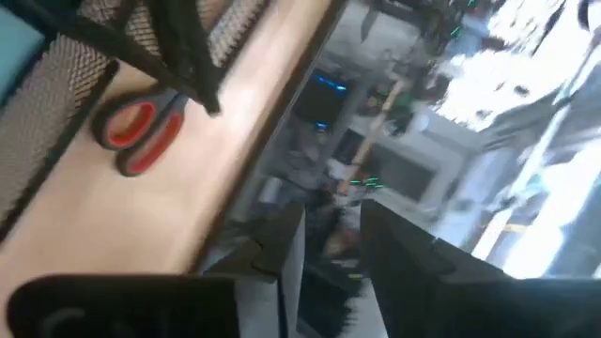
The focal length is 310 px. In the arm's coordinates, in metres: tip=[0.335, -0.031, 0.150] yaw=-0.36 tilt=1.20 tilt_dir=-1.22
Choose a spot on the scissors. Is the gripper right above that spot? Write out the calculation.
Scissors: at (138, 120)
Where the gripper would land: (22, 44)
Gap right in the picture ≈ 0.019 m
Gap up in the picture ≈ -0.089 m
Picture right, in the arm's axes = (cos(yaw), sin(yaw)) = (cos(-0.36), sin(-0.36)) = (0.936, -0.352)
Picture up, in the arm's axes = (-sin(yaw), cos(yaw)) = (0.352, 0.936)
Move = gap right × picture right + gap up × picture up = 0.019 × (0.936, -0.352) + (-0.089) × (0.352, 0.936) = (-0.014, -0.090) m
Target = tip + move = (0.335, -0.031) + (-0.014, -0.090) = (0.321, -0.121) m
Length of the move = √((-0.014)² + (-0.090)²) = 0.091 m
Lined up (within 0.02 m)? 0.091 ≥ 0.02, so no
